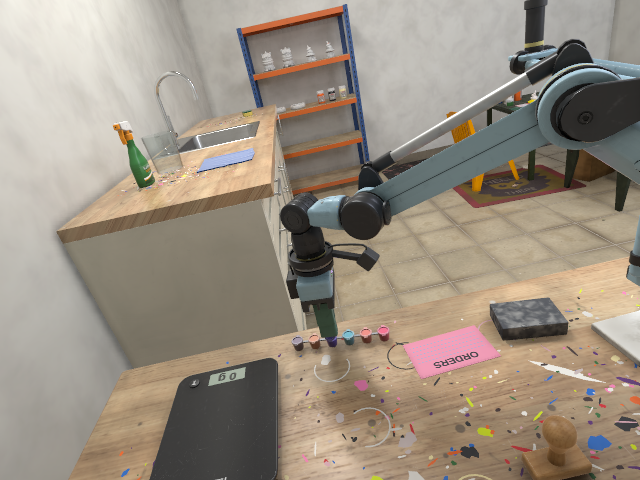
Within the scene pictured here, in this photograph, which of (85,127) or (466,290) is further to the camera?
(466,290)

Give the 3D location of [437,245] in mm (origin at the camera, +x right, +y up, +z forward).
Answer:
(735, -34, 2370)

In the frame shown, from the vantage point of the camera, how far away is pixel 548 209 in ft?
8.189

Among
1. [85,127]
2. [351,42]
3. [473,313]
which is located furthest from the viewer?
[351,42]

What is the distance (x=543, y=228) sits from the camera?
2299 millimetres

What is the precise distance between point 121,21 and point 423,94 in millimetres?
2728

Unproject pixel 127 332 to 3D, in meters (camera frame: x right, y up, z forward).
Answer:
(-0.627, -0.301, 1.235)

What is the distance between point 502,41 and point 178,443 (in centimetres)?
420.0

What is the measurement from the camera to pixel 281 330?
1.293 metres

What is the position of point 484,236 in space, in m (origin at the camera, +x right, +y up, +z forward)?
(1.021, 0.022, 2.354)

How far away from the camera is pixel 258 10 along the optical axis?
129.07 inches

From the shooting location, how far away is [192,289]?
119.1 centimetres

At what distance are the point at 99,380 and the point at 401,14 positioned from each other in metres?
3.613

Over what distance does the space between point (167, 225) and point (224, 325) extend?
38.7cm

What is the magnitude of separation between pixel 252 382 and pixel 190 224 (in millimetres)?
627

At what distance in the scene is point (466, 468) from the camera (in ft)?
1.443

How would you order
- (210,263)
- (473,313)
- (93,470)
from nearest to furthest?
1. (93,470)
2. (473,313)
3. (210,263)

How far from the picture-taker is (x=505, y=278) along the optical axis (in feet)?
6.378

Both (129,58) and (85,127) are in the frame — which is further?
(129,58)

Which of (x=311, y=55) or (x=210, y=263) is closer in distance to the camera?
(x=210, y=263)

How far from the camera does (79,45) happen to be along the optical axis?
143.2cm

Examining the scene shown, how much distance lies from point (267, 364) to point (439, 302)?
33.5 centimetres

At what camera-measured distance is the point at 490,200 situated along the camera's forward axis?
2.783 m
